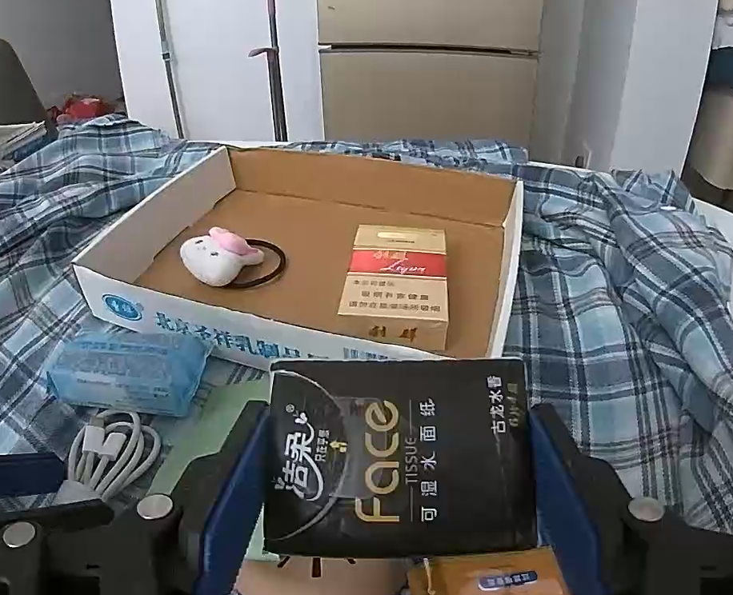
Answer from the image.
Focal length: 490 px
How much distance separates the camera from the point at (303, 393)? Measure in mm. 114 mm
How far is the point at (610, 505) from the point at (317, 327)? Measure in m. 0.212 m
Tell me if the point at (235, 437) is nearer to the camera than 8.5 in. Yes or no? Yes
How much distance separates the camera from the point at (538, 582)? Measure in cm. 13.7 cm
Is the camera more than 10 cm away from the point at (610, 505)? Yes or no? No
